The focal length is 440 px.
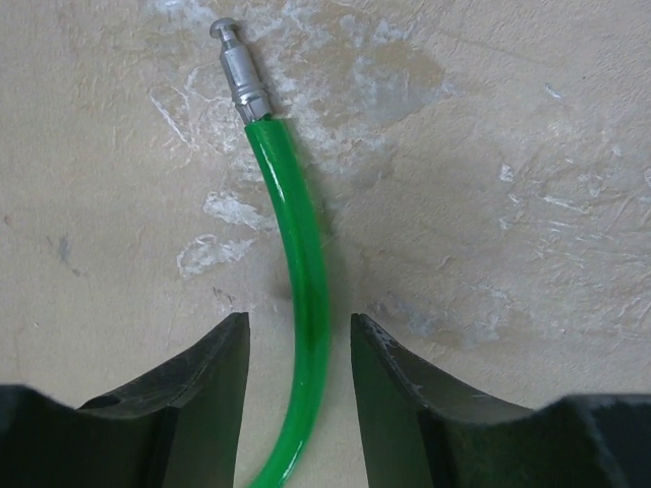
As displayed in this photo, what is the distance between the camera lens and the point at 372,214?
150 mm

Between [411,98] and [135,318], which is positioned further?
[135,318]

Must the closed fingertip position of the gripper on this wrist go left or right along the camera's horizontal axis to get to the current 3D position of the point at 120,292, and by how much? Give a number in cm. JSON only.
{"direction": "left", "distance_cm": 7.5}

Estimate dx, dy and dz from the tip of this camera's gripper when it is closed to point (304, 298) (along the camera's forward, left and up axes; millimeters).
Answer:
(4, -2, 9)

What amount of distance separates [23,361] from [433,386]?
198 millimetres

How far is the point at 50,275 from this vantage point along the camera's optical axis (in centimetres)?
18.1

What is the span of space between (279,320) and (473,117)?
97 millimetres

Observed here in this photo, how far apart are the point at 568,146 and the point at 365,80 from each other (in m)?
0.06

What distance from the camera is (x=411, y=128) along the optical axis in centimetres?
14.0

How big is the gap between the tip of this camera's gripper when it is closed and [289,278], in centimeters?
2.1

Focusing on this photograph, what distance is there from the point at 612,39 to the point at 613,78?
0.41 inches

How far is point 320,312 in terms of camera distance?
15.5 cm

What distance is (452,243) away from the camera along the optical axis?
0.15 m

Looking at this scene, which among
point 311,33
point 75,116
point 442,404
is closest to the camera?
point 442,404

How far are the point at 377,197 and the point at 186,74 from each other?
0.253ft

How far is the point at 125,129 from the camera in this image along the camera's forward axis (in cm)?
15.7

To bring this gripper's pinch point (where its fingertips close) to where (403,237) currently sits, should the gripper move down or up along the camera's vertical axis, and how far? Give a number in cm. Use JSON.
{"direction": "up", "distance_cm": 3.0}

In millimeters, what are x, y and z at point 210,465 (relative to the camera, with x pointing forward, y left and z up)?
(80, 21, -41)

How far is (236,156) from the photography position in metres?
0.15

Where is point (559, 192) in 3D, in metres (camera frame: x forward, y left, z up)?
(0.138, -0.072, 0.016)

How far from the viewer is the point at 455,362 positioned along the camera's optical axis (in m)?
0.16

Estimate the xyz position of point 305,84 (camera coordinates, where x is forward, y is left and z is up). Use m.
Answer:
(0.142, 0.007, 0.051)

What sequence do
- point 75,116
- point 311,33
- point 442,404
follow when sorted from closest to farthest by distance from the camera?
point 442,404 → point 311,33 → point 75,116

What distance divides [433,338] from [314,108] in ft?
0.29

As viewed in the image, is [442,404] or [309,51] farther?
[309,51]

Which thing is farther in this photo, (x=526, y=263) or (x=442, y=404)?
(x=526, y=263)

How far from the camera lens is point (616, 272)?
0.14m
